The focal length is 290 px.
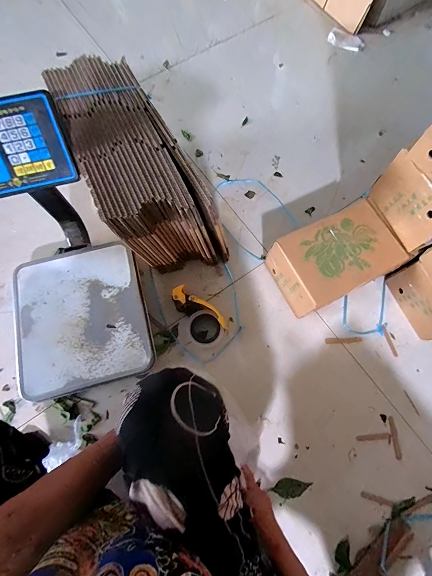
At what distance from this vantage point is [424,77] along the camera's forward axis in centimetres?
104.6

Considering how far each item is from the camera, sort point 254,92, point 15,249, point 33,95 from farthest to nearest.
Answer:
point 254,92, point 15,249, point 33,95

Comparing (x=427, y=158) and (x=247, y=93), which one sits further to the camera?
(x=247, y=93)

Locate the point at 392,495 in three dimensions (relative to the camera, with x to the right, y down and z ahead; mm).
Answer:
(419, 494, 688)

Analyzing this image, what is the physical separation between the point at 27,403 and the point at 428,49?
1800mm

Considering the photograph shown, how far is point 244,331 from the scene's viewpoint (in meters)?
0.77

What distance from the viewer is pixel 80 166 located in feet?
1.78

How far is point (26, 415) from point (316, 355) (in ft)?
2.46

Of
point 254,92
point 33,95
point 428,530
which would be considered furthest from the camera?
point 254,92

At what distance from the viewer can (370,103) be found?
1.04m

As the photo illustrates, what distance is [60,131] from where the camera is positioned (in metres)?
0.54

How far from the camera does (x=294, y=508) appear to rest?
669mm

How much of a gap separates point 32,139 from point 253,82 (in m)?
0.86

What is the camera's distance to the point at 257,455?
0.70m

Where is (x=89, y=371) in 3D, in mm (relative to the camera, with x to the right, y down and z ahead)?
(-287, 188, 653)

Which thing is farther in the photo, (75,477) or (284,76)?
(284,76)

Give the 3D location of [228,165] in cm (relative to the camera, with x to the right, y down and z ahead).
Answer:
(4.0, -39.6, 93.4)

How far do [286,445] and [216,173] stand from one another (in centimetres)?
80.1

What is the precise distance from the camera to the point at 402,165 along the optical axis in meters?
0.61

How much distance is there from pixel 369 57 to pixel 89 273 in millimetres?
1309

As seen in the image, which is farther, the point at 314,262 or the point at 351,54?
the point at 351,54

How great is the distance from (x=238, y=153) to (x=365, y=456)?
0.93 m

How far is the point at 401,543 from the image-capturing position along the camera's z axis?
63.0 centimetres
